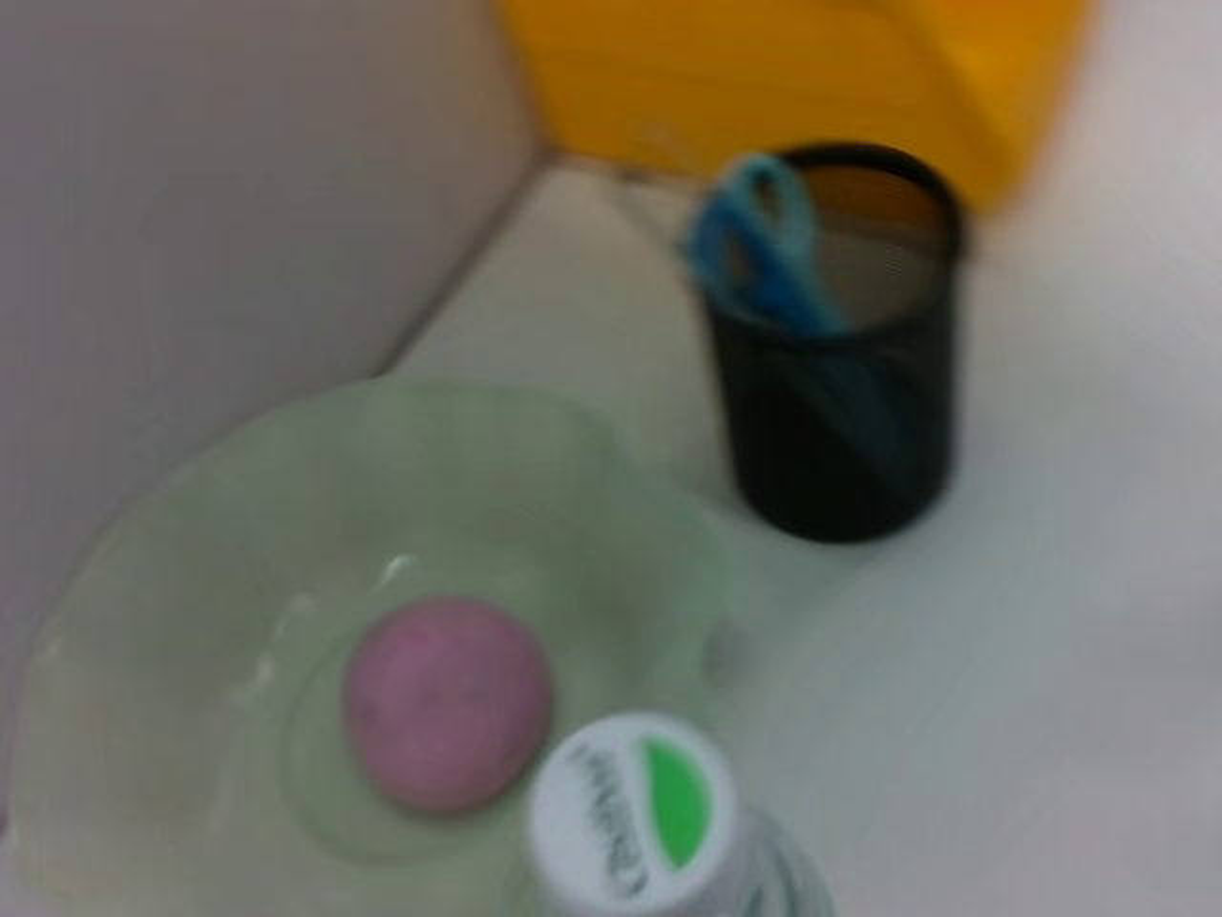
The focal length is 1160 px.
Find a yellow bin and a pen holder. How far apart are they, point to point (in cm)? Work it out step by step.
Yellow bin: at (655, 85), depth ≈ 48.4 cm
Pen holder: at (842, 419), depth ≈ 34.8 cm
Difference in the image plane ≈ 15.2 cm
Depth difference = 48.4 - 34.8 = 13.6 cm
Total distance = √(difference in the image plane² + depth difference²) = √(15.2² + 13.6²) = 20.4 cm
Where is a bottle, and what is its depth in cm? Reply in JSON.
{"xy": [642, 831], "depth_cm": 16.6}
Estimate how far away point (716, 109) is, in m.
0.477
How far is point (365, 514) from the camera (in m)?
0.418
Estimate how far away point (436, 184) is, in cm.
48.3
